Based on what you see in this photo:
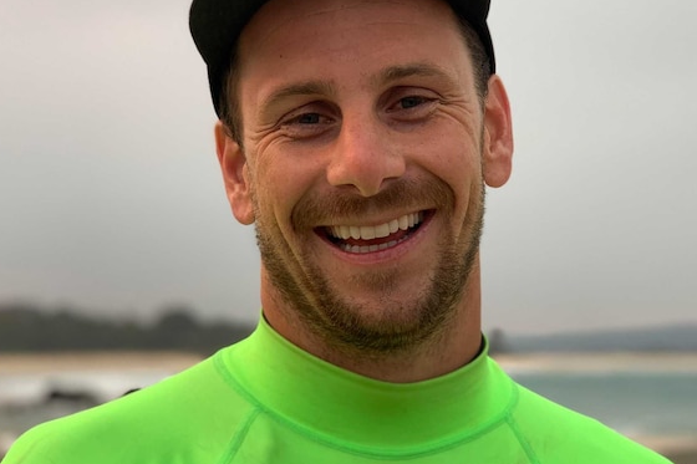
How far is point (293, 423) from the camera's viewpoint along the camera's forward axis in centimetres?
193

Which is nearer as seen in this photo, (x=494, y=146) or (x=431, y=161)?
(x=431, y=161)

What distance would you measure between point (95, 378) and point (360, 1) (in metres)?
74.2

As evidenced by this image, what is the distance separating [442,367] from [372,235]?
387 mm

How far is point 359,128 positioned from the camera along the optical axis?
175cm

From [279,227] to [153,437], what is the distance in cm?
45

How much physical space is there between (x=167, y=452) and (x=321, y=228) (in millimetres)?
492

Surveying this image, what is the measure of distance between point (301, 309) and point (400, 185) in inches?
13.4

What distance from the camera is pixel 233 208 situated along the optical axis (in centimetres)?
212

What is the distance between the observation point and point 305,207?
1.81m

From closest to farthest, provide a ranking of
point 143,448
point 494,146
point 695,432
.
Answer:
1. point 143,448
2. point 494,146
3. point 695,432

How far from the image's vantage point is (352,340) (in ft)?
6.24

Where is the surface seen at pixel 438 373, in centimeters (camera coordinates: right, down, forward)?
(19, 29, 202)

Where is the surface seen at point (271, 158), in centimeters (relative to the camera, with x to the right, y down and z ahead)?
(-14, -14, 185)

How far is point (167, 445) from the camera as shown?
5.92 feet

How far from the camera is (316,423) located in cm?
193

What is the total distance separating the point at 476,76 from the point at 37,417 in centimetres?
4824

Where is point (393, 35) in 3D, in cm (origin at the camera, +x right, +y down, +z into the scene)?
(9, -37, 186)

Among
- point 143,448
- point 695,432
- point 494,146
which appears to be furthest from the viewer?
point 695,432

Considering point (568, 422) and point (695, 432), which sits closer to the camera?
point (568, 422)

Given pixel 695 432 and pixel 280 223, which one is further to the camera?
pixel 695 432

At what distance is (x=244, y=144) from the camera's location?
200 centimetres

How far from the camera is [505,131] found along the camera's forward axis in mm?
2202
